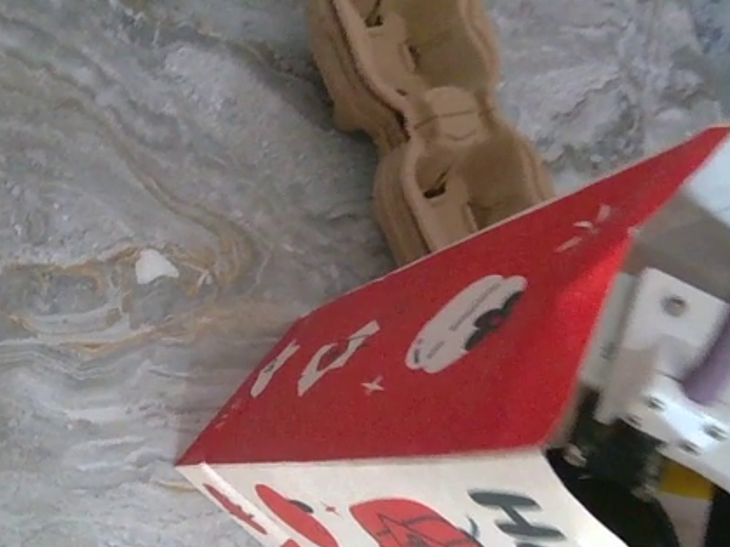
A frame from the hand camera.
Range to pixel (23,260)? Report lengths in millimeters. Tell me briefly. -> The depth of pixel (23,260) is 325 millimeters.
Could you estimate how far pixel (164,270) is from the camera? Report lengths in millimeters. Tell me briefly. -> Seen from the camera, pixel (164,270) lies at a depth of 358 millimeters.
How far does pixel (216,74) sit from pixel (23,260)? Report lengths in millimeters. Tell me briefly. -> As the crow flies, pixel (23,260) to pixel (216,74) is 153 millimeters.
